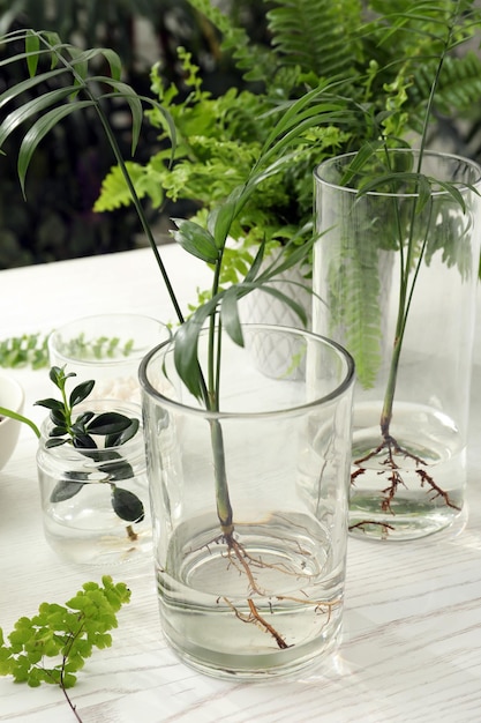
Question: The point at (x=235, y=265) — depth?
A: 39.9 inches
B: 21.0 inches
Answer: A: 39.9 inches

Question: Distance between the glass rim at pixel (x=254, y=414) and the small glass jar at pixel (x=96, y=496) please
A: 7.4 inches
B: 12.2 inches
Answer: A: 7.4 inches

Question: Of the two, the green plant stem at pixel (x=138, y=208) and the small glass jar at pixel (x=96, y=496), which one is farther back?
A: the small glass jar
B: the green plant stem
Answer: A: the small glass jar

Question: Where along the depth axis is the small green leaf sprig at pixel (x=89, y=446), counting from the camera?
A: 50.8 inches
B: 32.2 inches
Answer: B: 32.2 inches

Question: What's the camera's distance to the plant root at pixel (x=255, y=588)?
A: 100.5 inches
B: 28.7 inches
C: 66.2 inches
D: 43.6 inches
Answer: B: 28.7 inches

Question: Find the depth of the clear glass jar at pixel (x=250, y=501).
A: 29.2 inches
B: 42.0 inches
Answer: A: 29.2 inches

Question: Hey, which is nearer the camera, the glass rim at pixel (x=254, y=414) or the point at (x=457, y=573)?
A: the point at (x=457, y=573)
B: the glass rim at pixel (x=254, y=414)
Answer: B: the glass rim at pixel (x=254, y=414)

